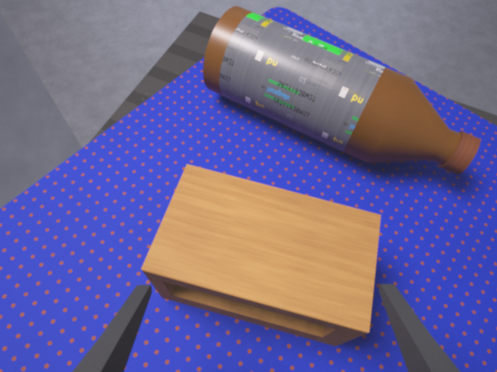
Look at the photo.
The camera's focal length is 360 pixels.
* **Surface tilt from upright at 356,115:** 36°
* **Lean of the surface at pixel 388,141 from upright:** 19°
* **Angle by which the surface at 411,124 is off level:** 45°
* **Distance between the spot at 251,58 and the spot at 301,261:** 15.5 centimeters
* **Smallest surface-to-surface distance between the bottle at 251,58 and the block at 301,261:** 6.4 centimeters
